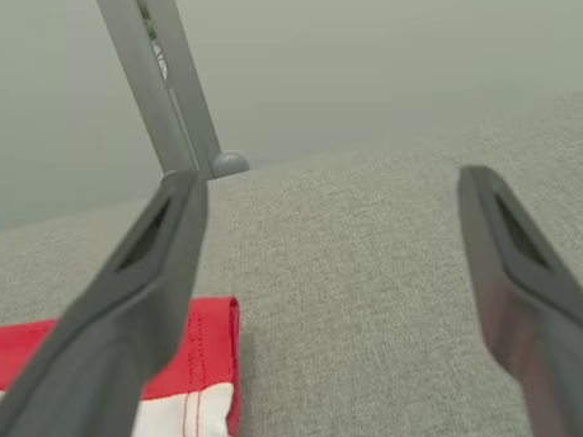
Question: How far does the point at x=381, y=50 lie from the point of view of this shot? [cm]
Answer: About 68.0 centimeters from the camera.

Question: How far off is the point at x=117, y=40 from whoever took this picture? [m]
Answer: About 0.652 meters from the camera.

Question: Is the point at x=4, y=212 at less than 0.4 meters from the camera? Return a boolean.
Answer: false

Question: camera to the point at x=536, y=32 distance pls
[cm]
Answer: 67.6 centimeters, roughly.

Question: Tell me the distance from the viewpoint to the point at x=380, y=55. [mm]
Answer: Around 683 millimeters.

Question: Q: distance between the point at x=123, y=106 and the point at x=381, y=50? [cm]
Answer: I'd say 29.4 centimeters.

